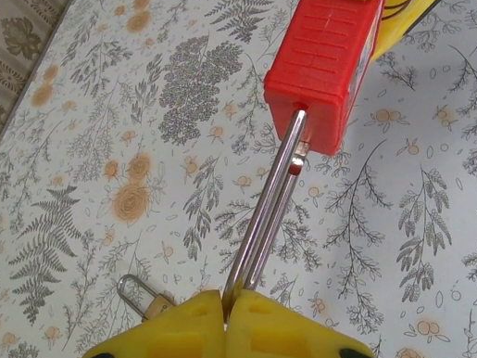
Scanning this image left to right, as in English, would you reach the red padlock at (320, 58) after or before the centre? after
Suppose the photo is turned upside down. Does the thin silver shackle at (267, 202) end up nearer the bottom than the red padlock at (320, 58)? no
